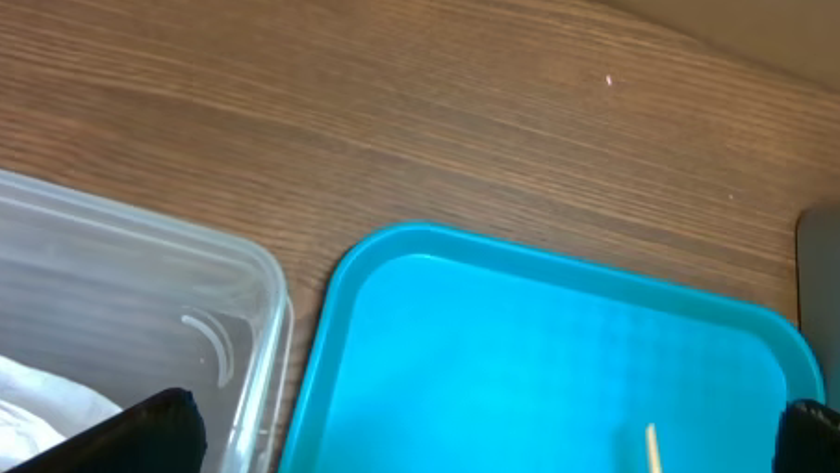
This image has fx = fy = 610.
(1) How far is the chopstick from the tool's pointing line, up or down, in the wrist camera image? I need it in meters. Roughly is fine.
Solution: down 0.19
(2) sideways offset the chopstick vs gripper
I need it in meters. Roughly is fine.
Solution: right 0.09
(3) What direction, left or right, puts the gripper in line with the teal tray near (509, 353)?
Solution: right
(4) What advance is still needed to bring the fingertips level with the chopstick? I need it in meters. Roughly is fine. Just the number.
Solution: 0.18
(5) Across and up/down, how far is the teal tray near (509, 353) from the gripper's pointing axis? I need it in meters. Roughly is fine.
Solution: right 0.01; down 0.15
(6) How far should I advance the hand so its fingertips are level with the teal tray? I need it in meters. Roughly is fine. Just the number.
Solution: 0.19
